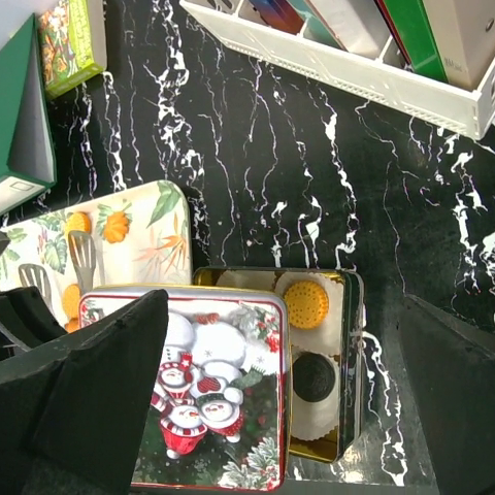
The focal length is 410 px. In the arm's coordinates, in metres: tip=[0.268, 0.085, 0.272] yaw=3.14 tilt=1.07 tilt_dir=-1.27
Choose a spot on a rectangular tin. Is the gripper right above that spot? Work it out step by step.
Rectangular tin: pixel (326, 449)
Spot straight below the gripper: (415, 303)
Error right in the picture ≈ -0.075 m
Error up in the picture ≈ -0.129 m
Picture right, in the arm's axes = (cos(yaw), sin(yaw)) = (cos(3.14), sin(3.14)) = (-1.000, 0.002)
Picture up, in the arm's axes = (-sin(yaw), cos(yaw)) = (-0.002, -1.000)
Move = error right · picture right + error up · picture up = -0.075 · (-1.000, 0.002) + (-0.129) · (-0.002, -1.000) = (0.075, 0.129) m
Target = tip + move = (0.268, 0.085) + (0.075, 0.129) = (0.343, 0.214) m
Length of the move = √(0.075² + 0.129²) = 0.149 m
Lined up (within 0.02 m)? 0.149 ≥ 0.02, so no
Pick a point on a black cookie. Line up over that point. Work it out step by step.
Black cookie: pixel (315, 376)
Spot straight below the gripper: (415, 303)
Error right in the picture ≈ -0.095 m
Error up in the picture ≈ -0.071 m
Picture right, in the arm's axes = (cos(yaw), sin(yaw)) = (cos(3.14), sin(3.14)) = (-1.000, 0.002)
Picture up, in the arm's axes = (-sin(yaw), cos(yaw)) = (-0.002, -1.000)
Move = error right · picture right + error up · picture up = -0.095 · (-1.000, 0.002) + (-0.071) · (-0.002, -1.000) = (0.095, 0.071) m
Target = tip + move = (0.268, 0.085) + (0.095, 0.071) = (0.363, 0.156) m
Length of the move = √(0.095² + 0.071²) = 0.119 m
Already lined up (within 0.02 m)? 0.119 ≥ 0.02, so no
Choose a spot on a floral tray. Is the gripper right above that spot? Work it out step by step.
Floral tray: pixel (152, 255)
Spot straight below the gripper: (415, 303)
Error right in the picture ≈ -0.325 m
Error up in the picture ≈ 0.064 m
Picture right, in the arm's axes = (cos(yaw), sin(yaw)) = (cos(3.14), sin(3.14)) = (-1.000, 0.002)
Picture up, in the arm's axes = (-sin(yaw), cos(yaw)) = (-0.002, -1.000)
Move = error right · picture right + error up · picture up = -0.325 · (-1.000, 0.002) + 0.064 · (-0.002, -1.000) = (0.325, -0.065) m
Target = tip + move = (0.268, 0.085) + (0.325, -0.065) = (0.593, 0.020) m
Length of the move = √(0.325² + (-0.065)²) = 0.331 m
Lined up (within 0.02 m)? 0.331 ≥ 0.02, so no
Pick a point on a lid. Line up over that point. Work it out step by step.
Lid: pixel (216, 432)
Spot straight below the gripper: (415, 303)
Error right in the picture ≈ -0.138 m
Error up in the picture ≈ -0.102 m
Picture right, in the arm's axes = (cos(yaw), sin(yaw)) = (cos(3.14), sin(3.14)) = (-1.000, 0.002)
Picture up, in the arm's axes = (-sin(yaw), cos(yaw)) = (-0.002, -1.000)
Move = error right · picture right + error up · picture up = -0.138 · (-1.000, 0.002) + (-0.102) · (-0.002, -1.000) = (0.138, 0.102) m
Target = tip + move = (0.268, 0.085) + (0.138, 0.102) = (0.406, 0.187) m
Length of the move = √(0.138² + 0.102²) = 0.172 m
Already lined up (within 0.02 m)? 0.172 ≥ 0.02, so no
